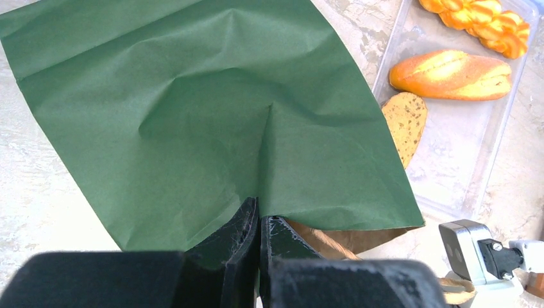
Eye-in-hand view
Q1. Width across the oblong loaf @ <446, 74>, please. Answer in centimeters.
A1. 6.6 cm

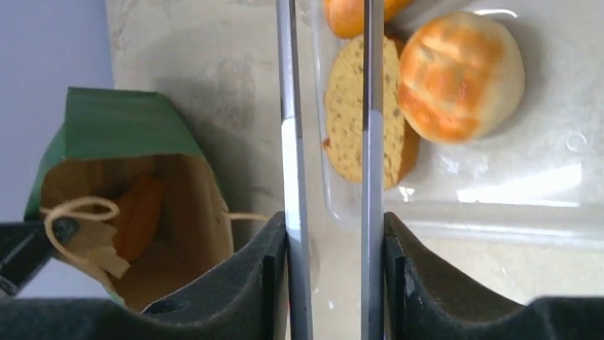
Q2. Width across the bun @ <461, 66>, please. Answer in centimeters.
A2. 7.5 cm

